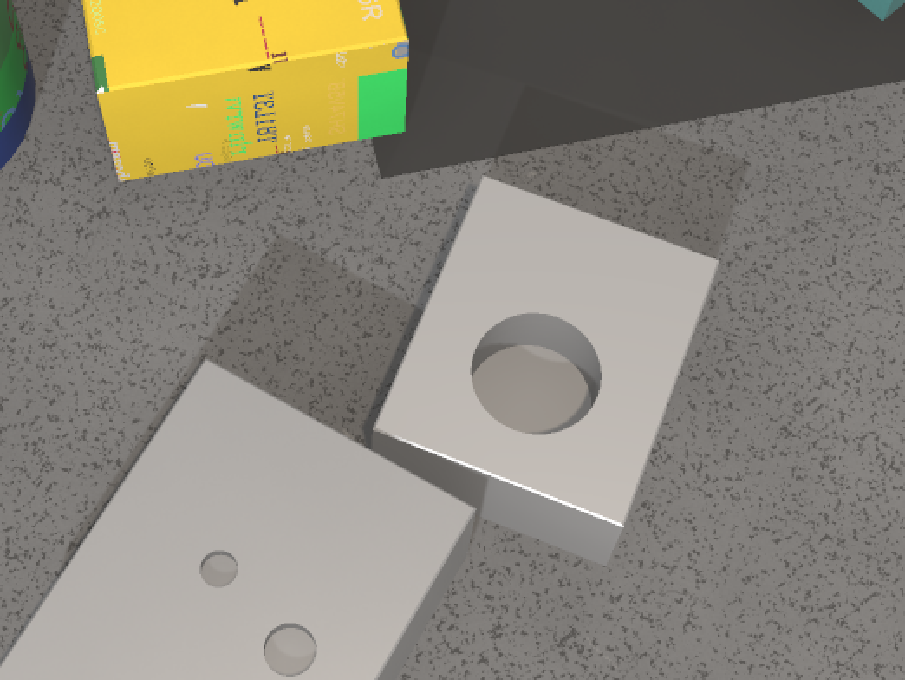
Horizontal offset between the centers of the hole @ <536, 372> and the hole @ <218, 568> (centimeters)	8.7 centimetres
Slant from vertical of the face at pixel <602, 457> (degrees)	90°
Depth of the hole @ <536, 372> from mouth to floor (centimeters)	2.0 centimetres
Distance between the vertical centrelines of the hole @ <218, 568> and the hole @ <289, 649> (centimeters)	2.4 centimetres
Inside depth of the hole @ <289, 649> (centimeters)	0.4 centimetres
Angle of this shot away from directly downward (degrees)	23°
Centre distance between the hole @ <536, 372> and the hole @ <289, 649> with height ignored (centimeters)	8.7 centimetres
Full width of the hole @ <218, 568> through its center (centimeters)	0.8 centimetres
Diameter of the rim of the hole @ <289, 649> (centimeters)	1.2 centimetres
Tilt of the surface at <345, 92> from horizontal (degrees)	90°
